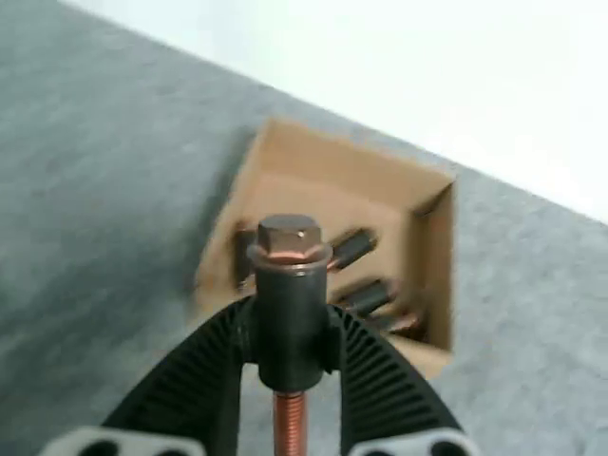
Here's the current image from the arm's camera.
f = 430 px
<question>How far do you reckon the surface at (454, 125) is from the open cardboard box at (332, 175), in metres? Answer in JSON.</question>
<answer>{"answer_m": 0.143}</answer>
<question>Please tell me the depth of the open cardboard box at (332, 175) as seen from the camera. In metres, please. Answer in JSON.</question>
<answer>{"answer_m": 0.367}</answer>
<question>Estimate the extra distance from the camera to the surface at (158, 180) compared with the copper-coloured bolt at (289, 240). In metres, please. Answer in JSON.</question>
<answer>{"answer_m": 0.226}</answer>
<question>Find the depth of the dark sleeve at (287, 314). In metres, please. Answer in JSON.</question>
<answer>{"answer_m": 0.111}</answer>
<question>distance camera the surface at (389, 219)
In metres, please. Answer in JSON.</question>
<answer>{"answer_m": 0.369}</answer>
